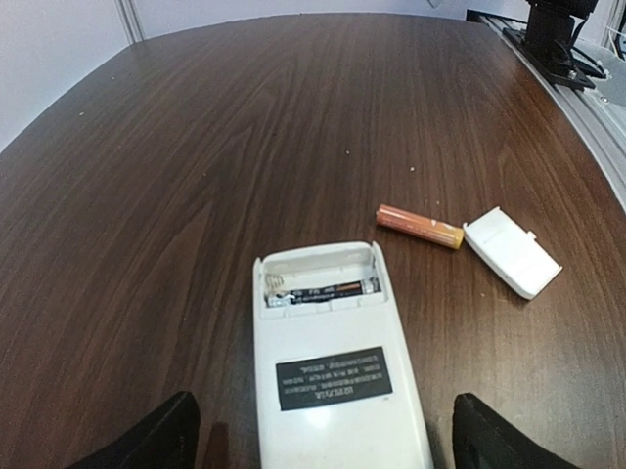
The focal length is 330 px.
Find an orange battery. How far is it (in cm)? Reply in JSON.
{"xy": [426, 229], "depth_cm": 15.0}
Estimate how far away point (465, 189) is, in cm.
17.6
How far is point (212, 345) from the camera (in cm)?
13.0
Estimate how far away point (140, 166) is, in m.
0.22
